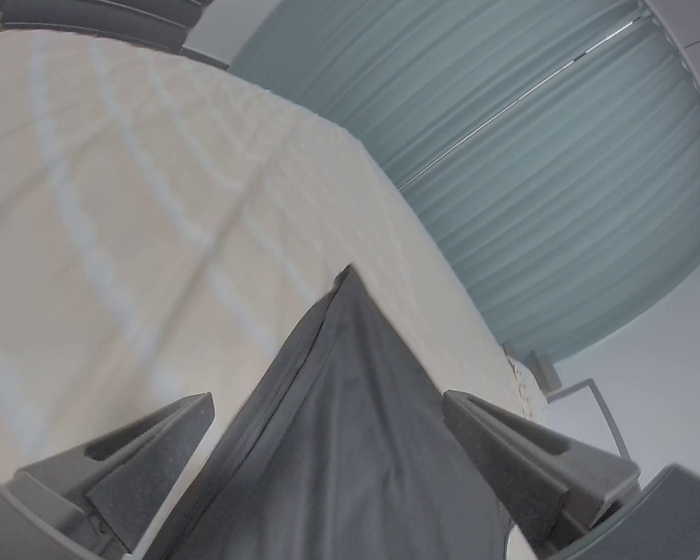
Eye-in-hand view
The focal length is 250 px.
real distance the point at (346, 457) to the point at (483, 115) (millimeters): 1610
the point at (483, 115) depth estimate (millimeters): 1147
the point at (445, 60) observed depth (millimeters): 1089
